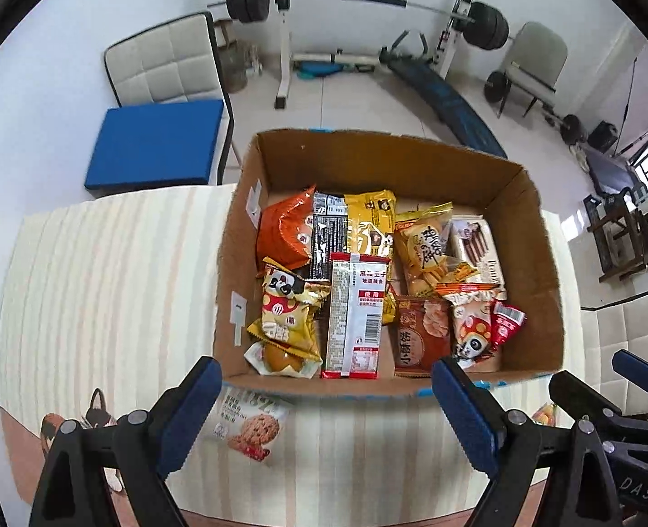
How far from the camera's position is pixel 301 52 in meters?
1.47

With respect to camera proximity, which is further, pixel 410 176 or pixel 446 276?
pixel 410 176

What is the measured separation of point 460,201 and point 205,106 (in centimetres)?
74.6

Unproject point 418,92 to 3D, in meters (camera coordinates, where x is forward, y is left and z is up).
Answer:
(1.282, -0.519, 0.957)

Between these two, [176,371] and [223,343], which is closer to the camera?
[223,343]

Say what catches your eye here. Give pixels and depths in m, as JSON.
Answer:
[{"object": "cardboard box", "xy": [546, 289], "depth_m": 0.233}, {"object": "cookie packet", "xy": [251, 425], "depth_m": 0.247}, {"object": "snack packets", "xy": [355, 316], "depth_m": 0.272}]

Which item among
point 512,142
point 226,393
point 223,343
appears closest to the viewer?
point 223,343

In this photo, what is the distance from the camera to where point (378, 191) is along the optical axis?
35.2 centimetres

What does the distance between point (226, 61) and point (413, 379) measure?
1.83 metres

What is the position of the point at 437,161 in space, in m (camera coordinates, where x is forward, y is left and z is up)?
(0.290, -0.131, 0.120)

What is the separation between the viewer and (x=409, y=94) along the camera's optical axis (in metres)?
1.51

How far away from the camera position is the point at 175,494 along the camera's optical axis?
221mm

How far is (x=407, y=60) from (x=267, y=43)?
36.26 inches

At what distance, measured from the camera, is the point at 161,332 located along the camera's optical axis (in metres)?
0.30

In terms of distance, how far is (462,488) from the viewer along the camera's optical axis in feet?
0.77

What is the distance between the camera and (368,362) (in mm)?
276

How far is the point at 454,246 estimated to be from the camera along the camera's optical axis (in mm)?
306

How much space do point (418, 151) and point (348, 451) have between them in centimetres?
34.2
